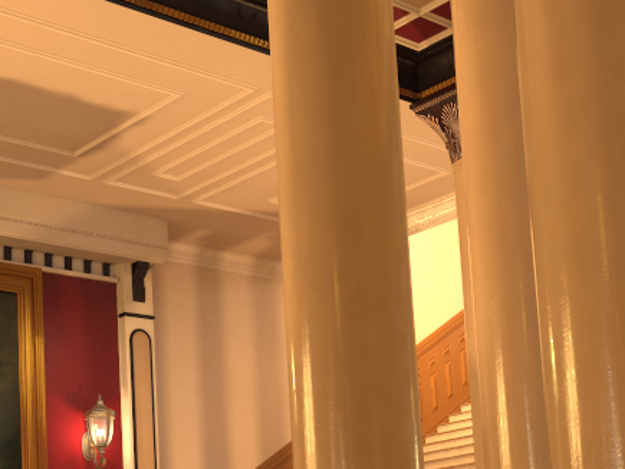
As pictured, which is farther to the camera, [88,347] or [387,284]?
[88,347]

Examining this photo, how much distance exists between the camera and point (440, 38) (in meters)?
9.34

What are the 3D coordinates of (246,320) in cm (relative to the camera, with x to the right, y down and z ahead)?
(-75, 98, 1436)

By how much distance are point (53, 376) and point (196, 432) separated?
2.00 m

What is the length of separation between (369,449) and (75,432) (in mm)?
9343

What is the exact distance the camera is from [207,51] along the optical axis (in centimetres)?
955

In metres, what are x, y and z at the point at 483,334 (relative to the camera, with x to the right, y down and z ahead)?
(0.54, 0.31, 3.94)

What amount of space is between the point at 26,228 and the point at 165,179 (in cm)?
139

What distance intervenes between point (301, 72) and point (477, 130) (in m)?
0.83

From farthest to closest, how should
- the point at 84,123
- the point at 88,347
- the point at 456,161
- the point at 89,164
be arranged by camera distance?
the point at 88,347, the point at 89,164, the point at 84,123, the point at 456,161

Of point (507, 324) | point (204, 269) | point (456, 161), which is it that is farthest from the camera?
point (204, 269)

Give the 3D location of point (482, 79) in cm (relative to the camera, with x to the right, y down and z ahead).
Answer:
(52, -47, 412)

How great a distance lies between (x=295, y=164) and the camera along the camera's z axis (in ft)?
11.3

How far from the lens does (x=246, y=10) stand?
856cm

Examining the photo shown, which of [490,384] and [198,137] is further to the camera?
[198,137]

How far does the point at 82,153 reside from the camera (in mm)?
11125

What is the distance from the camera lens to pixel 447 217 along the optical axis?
13232 mm

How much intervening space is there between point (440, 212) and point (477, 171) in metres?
9.28

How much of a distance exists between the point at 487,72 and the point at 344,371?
4.31ft

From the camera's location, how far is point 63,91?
9.99 metres

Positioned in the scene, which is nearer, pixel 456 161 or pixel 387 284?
pixel 387 284

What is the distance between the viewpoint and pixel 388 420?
3.19m

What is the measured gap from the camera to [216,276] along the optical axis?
46.6 feet
